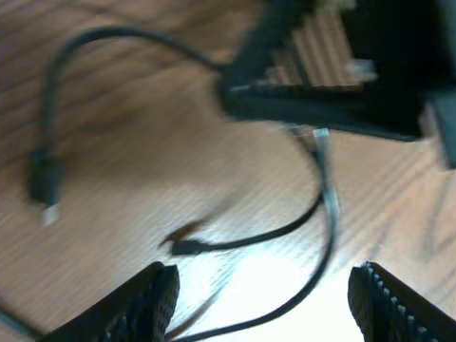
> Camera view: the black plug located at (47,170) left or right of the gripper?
left
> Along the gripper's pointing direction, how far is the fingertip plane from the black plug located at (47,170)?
8.8 cm
